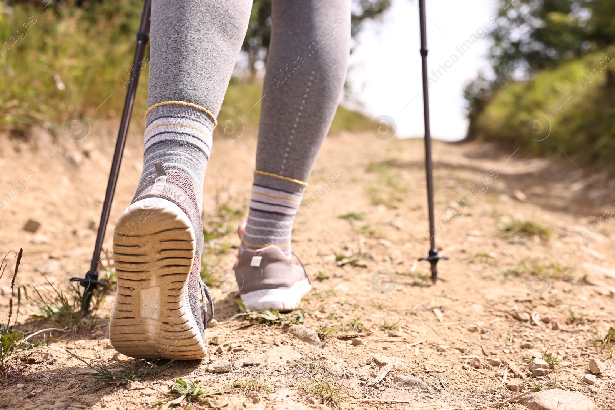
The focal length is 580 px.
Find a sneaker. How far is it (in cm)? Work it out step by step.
Position in the image: (160, 273)
Edges: (158, 357), (160, 162)
Apparent size = √((160 − 158)² + (357 − 162)²) = 195 px
True size ≈ 22.5 cm
Distance from the camera = focal length × true size / apparent size = 580 × 22.5 / 195 = 66.9 cm
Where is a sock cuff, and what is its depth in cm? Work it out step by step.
Position in the image: (185, 105)
Edges: (149, 107), (215, 116)
Apparent size = √((215 − 149)² + (116 − 107)²) = 67 px
True size ≈ 8.3 cm
Distance from the camera = focal length × true size / apparent size = 580 × 8.3 / 67 = 71.9 cm
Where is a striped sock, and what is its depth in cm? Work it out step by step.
Position in the image: (178, 142)
Edges: (173, 101), (195, 227)
Apparent size = √((195 − 173)² + (227 − 101)²) = 128 px
True size ≈ 15.8 cm
Distance from the camera = focal length × true size / apparent size = 580 × 15.8 / 128 = 71.6 cm
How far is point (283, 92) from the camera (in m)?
0.877
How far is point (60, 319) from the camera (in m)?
0.909
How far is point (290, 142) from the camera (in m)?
0.881
